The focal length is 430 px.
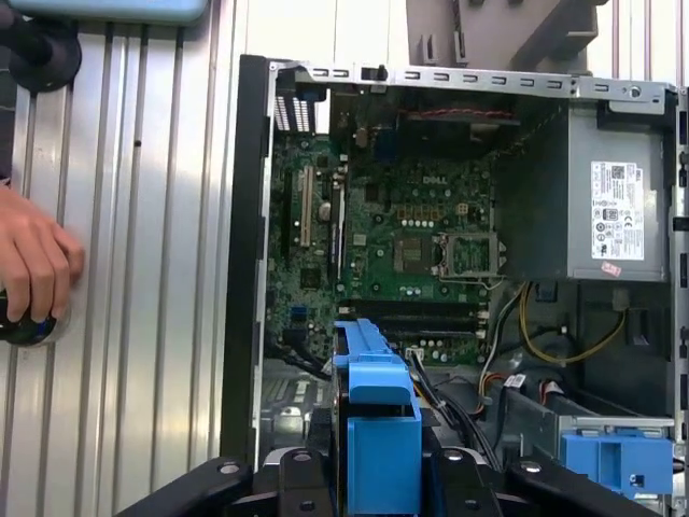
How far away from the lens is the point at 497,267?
44.8cm

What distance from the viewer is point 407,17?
49.6cm

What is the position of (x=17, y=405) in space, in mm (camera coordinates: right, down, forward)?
(-354, 153, 459)

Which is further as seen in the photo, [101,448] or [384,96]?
[101,448]

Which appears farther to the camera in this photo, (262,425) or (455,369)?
(455,369)

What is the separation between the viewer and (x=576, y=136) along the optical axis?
0.337m

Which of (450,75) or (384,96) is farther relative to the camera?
(384,96)

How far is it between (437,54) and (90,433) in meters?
0.577

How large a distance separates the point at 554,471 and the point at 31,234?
1.586ft

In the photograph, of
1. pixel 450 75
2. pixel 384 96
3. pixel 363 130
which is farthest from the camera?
pixel 363 130

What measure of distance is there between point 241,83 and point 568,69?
40.1 cm

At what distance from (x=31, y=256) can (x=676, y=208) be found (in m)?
0.568

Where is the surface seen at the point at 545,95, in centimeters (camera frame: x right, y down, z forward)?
(15.5, -13.0, 32.4)

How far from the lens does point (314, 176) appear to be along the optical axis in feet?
1.533

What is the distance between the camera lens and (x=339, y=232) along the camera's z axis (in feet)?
1.302

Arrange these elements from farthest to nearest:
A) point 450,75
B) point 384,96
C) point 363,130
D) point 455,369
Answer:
point 455,369 → point 363,130 → point 384,96 → point 450,75

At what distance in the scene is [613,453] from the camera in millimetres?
315

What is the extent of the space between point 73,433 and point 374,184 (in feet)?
1.402

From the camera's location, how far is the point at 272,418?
0.316 m

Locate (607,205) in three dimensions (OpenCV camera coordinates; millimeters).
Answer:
(210, -47, 334)

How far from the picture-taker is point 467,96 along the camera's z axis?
0.326 m

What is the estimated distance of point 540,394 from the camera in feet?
1.335

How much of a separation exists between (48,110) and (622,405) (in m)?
0.682
